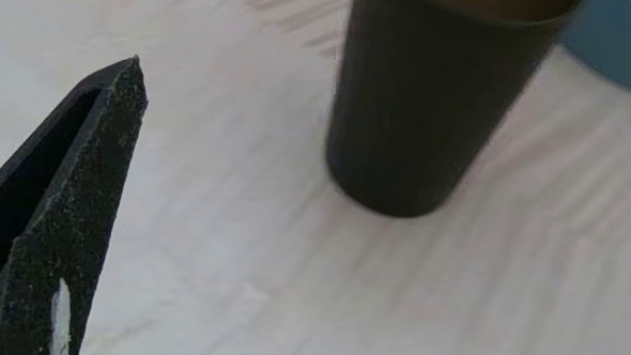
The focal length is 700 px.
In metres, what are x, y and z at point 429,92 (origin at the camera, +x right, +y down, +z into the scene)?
(0.041, -0.031, 0.246)

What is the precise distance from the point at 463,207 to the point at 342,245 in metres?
0.063

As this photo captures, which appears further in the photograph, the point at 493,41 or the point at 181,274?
the point at 181,274

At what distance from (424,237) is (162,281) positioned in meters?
0.112

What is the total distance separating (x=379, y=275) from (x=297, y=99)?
0.102 metres

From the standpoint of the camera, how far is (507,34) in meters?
0.219

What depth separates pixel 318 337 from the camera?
26.9cm

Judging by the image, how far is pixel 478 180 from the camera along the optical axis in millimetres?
332

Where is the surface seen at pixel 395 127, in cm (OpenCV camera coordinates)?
(3.1, -2.0, 26.5)

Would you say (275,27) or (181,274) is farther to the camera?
(275,27)

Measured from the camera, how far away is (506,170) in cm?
33.9

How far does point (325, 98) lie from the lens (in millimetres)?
349

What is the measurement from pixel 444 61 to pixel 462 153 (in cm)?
5.6

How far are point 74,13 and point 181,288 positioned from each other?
171 millimetres

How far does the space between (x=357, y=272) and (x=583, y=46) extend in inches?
8.26

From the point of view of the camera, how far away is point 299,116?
33.9cm

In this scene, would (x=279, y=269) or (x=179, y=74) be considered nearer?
(x=279, y=269)

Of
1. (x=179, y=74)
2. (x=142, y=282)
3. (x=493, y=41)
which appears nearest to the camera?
(x=493, y=41)

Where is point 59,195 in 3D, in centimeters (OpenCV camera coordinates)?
(-3.6, 0.2, 9.9)

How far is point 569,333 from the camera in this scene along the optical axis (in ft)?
0.948

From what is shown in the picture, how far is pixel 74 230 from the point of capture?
10.2cm

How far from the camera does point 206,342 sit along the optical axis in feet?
0.854

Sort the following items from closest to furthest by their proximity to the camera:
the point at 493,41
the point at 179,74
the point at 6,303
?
the point at 6,303 < the point at 493,41 < the point at 179,74
